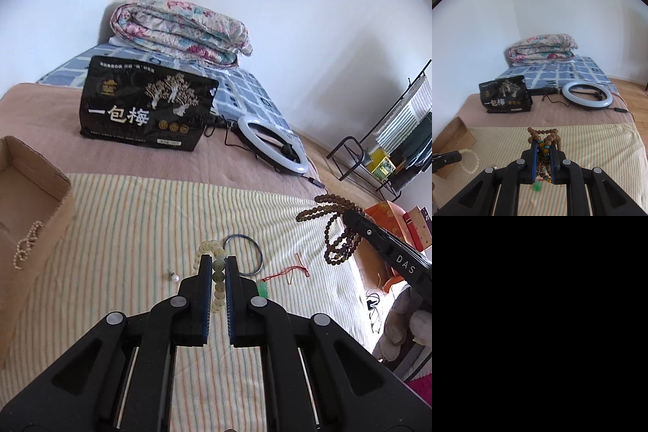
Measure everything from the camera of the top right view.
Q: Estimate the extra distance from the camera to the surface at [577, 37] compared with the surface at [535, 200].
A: About 94.3 centimetres
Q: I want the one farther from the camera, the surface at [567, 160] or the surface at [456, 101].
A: The surface at [456, 101]
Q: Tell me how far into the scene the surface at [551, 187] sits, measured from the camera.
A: About 19.2 centimetres
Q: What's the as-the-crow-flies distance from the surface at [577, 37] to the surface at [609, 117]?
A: About 130.9 centimetres
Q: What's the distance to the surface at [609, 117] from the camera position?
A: About 33.5 centimetres
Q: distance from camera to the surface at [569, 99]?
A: About 41.3 centimetres
